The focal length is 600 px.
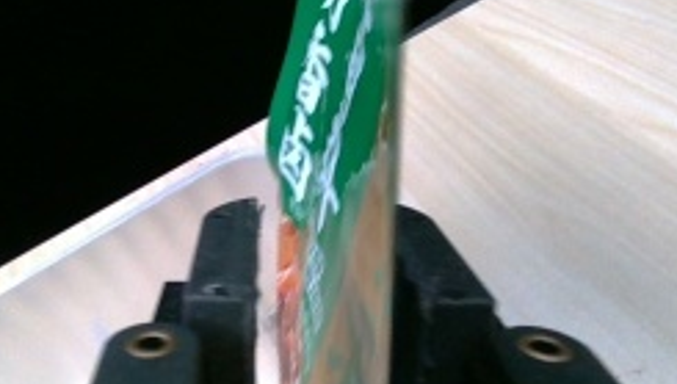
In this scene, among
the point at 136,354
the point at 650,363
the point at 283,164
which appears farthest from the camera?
the point at 650,363

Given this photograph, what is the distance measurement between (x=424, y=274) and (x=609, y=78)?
293 mm

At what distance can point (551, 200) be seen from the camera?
29.4cm

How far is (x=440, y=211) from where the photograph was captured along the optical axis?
0.30 meters

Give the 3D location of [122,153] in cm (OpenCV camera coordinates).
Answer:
(-35.2, -6.4, 94.4)

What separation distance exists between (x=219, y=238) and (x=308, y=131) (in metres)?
0.09

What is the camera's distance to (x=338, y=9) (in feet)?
0.42

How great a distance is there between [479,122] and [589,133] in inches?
2.08

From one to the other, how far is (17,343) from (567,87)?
296 mm

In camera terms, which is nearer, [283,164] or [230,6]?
[283,164]

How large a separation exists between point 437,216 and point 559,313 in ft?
0.23

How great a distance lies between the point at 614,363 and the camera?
0.786ft

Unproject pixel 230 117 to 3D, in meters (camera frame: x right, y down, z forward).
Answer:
(-0.187, -0.128, 1.022)

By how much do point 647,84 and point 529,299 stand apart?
0.14 meters

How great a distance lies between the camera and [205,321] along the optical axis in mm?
72

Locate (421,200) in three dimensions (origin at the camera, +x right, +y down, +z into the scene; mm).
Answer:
(40, 4, 311)

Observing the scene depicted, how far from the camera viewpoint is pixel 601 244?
273 millimetres

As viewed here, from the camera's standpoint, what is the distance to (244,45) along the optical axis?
0.95 meters

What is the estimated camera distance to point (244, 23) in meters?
0.93

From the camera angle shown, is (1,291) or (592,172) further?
(592,172)

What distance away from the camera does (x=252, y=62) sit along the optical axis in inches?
38.59

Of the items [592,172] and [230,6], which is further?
[230,6]

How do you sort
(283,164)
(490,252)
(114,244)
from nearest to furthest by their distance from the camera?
1. (283,164)
2. (114,244)
3. (490,252)
